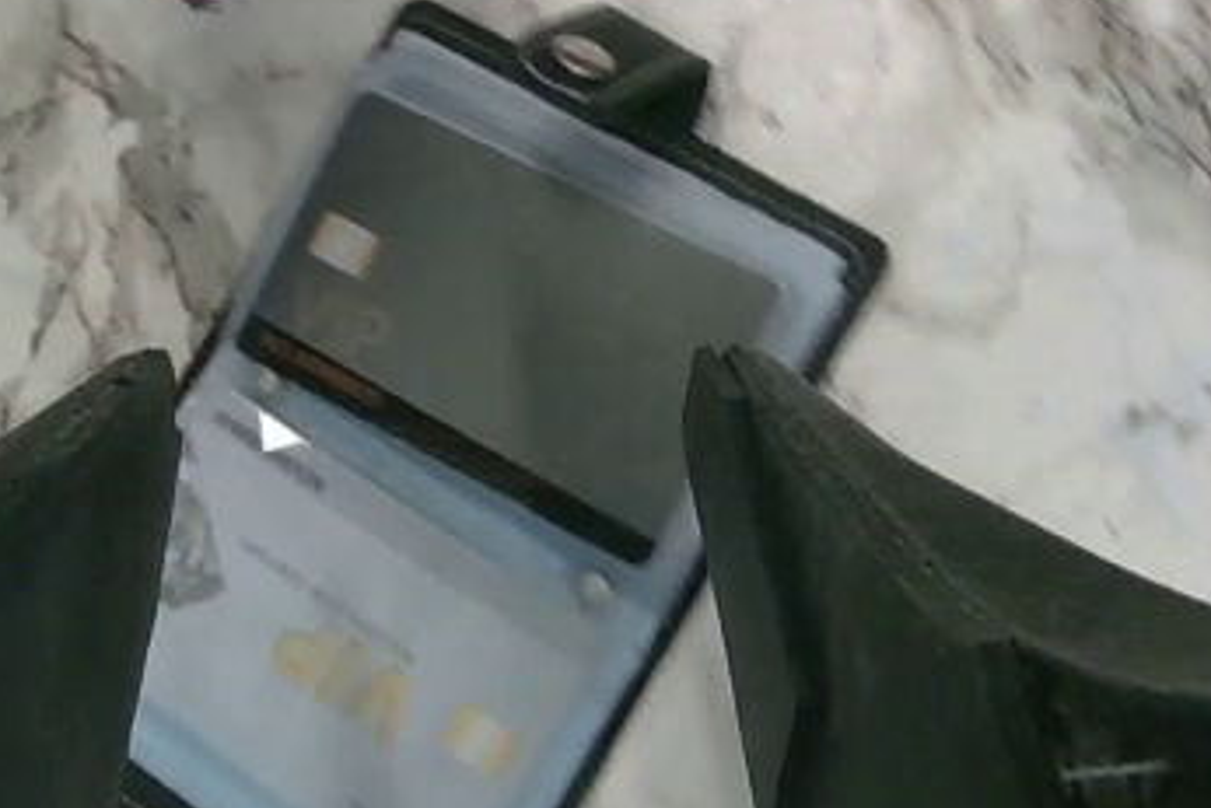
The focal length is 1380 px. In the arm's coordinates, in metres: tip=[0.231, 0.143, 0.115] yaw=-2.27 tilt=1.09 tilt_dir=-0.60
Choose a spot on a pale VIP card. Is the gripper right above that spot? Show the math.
Pale VIP card: pixel (337, 645)
Going straight down, the gripper lands at: (562, 432)
Offset right in the picture ≈ -0.041 m
Offset up in the picture ≈ -0.036 m
Picture right, in the arm's axes = (cos(yaw), sin(yaw)) = (cos(-2.27), sin(-2.27)) = (-0.644, -0.765)
Picture up, in the arm's axes = (-sin(yaw), cos(yaw)) = (0.765, -0.644)
Move = offset right × picture right + offset up × picture up = -0.041 × (-0.644, -0.765) + (-0.036) × (0.765, -0.644) = (-0.001, 0.055) m
Target = tip + move = (0.231, 0.143) + (-0.001, 0.055) = (0.230, 0.198) m
Distance to move = √((-0.001)² + 0.055²) = 0.055 m
Lined up (within 0.02 m)? 0.055 ≥ 0.02, so no
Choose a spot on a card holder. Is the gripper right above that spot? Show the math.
Card holder: pixel (432, 568)
Going straight down, the gripper lands at: (562, 432)
Offset right in the picture ≈ -0.024 m
Offset up in the picture ≈ -0.023 m
Picture right, in the arm's axes = (cos(yaw), sin(yaw)) = (cos(-2.27), sin(-2.27)) = (-0.644, -0.765)
Picture up, in the arm's axes = (-sin(yaw), cos(yaw)) = (0.765, -0.644)
Move = offset right × picture right + offset up × picture up = -0.024 × (-0.644, -0.765) + (-0.023) × (0.765, -0.644) = (-0.002, 0.033) m
Target = tip + move = (0.231, 0.143) + (-0.002, 0.033) = (0.229, 0.176) m
Distance to move = √((-0.002)² + 0.033²) = 0.033 m
Lined up (within 0.02 m)? 0.033 ≥ 0.02, so no
